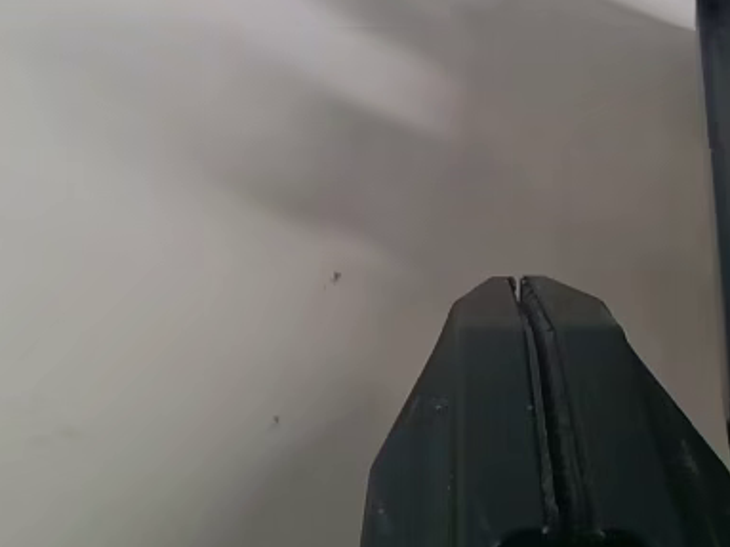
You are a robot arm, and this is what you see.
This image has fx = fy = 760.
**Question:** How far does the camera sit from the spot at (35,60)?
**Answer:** 13.0cm.

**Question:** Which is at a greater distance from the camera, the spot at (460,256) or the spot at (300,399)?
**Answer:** The spot at (460,256).

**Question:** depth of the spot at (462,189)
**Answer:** 14.2cm.

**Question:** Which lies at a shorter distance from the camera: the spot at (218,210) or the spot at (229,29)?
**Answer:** The spot at (218,210).

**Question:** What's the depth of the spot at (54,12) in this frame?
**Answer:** 13.7cm.

